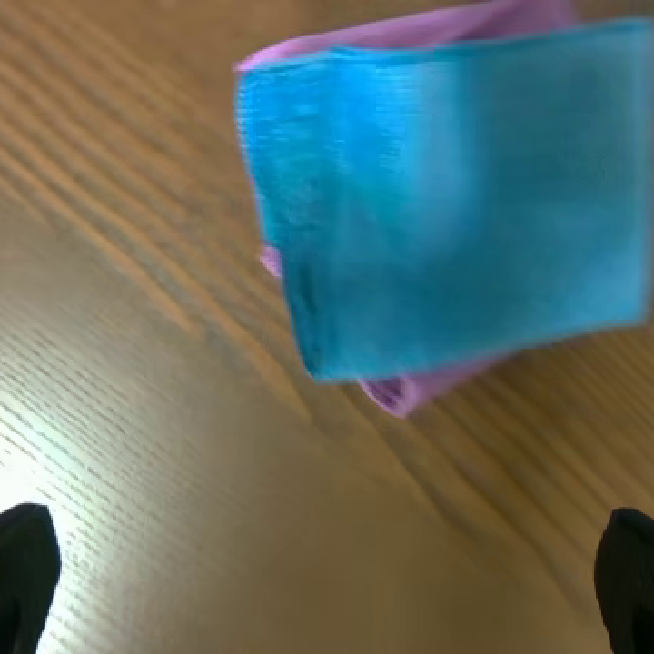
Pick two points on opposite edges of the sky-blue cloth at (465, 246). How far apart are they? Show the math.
Real span ≈ 10.6 cm
Edges: (445, 47), (477, 356)
Span in pixels = sqrt((477 - 445)^2 + (356 - 47)^2) = 311 px
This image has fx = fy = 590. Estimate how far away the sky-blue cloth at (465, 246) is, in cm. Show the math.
Depth = focal length * real span / span in pixels = 590 * 10.6 / 311 = 20.1 cm
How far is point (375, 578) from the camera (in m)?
0.273
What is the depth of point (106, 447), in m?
0.251
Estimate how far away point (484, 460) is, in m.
0.279
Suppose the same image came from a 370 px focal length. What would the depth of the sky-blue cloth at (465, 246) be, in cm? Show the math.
Depth = focal length * real span / span in pixels = 370 * 10.6 / 311 = 12.6 cm
